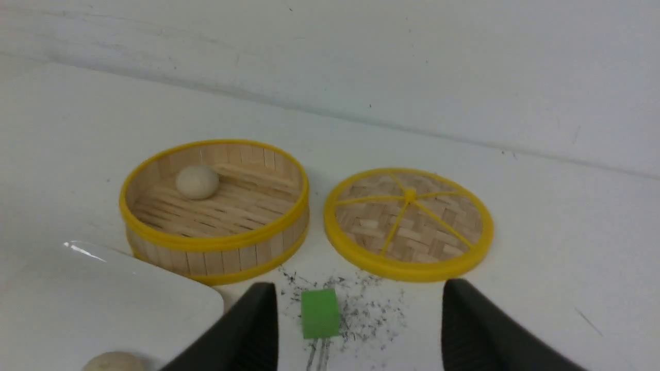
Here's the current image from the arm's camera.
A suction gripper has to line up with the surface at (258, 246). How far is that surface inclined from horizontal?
around 89 deg
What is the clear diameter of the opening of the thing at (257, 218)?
around 21 cm
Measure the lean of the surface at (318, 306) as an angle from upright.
around 86 deg
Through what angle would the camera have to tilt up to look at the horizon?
around 35 deg
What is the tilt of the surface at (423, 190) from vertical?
around 80 deg
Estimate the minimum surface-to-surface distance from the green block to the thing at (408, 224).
around 7 cm
